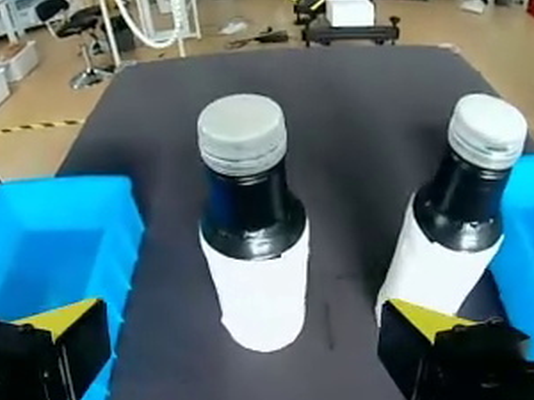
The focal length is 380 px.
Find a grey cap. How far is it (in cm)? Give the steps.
Pixel: (239, 127)
Edge pixels: (198, 135), (285, 135)
Span in the image = 285 − 198 = 87 px
Real span ≈ 3.7 cm
Depth = focal length × real span ÷ span in the image = 380 × 3.7 ÷ 87 = 16.2 cm
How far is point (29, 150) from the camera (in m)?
1.812
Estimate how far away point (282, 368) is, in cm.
26.0
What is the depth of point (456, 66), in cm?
61.4
